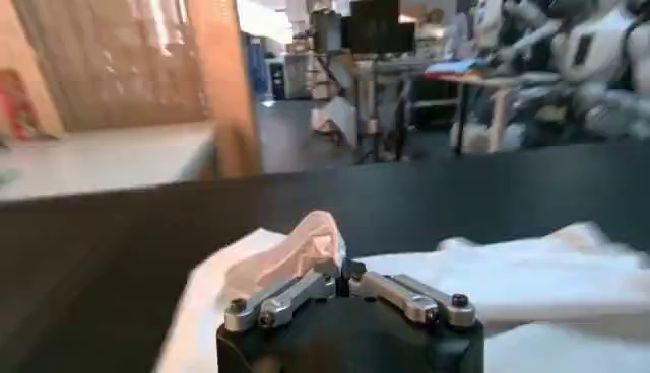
camera depth of the surface at (x=113, y=268) (cm): 39.1
the surface at (x=221, y=72) ↔ the surface at (x=51, y=24) distance (cm): 59.4
the surface at (x=52, y=192) z-depth (cm): 62.8
